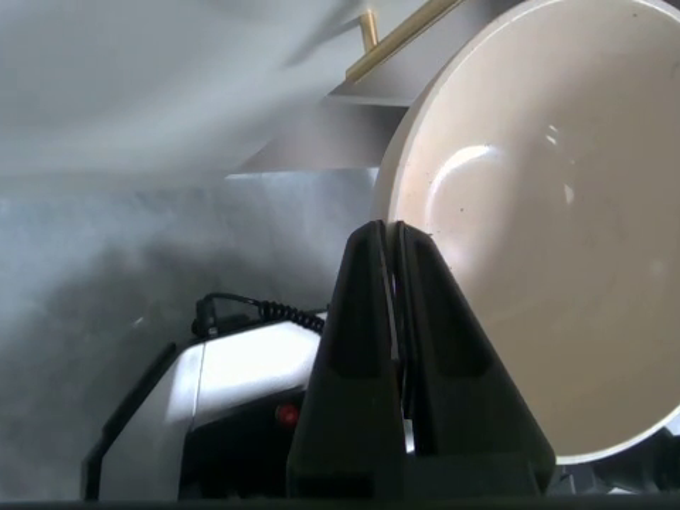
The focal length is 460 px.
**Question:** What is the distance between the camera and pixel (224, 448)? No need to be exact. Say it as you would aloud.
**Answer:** fifty-six centimetres

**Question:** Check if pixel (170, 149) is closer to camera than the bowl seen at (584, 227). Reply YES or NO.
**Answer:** NO

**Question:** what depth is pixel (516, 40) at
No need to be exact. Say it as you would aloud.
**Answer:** fifteen centimetres

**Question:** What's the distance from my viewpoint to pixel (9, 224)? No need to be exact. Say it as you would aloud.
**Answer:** sixty-six centimetres

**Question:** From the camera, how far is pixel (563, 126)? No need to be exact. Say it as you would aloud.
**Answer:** nineteen centimetres

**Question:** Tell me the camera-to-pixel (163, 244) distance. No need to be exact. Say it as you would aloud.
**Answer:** seventy-seven centimetres

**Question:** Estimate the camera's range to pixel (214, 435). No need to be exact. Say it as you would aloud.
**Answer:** fifty-five centimetres

